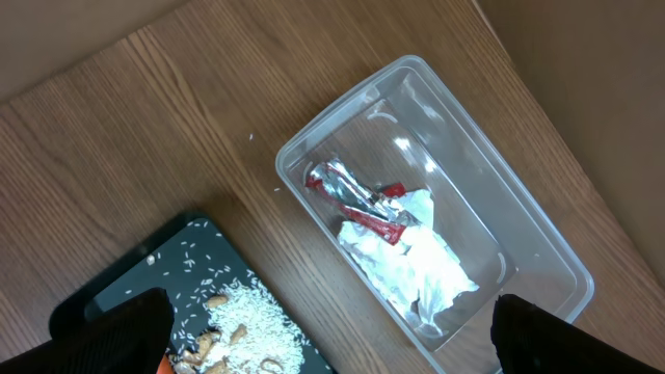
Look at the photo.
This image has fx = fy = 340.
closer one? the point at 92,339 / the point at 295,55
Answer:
the point at 92,339
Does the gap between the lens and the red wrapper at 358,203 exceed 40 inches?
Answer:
nope
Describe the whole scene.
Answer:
A clear plastic bin holding a crumpled white tissue and a shiny red and silver wrapper sits on a brown wood-grain table. At the lower left, a black tray holds scattered white grains that look like rice, along with some tan pieces. Two dark gripper fingers show at the bottom edge of the view.
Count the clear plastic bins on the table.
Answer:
One bin
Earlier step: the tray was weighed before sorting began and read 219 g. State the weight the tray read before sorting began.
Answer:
219 g
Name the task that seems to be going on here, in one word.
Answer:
Sorting
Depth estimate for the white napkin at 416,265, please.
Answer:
approx. 15.9 inches
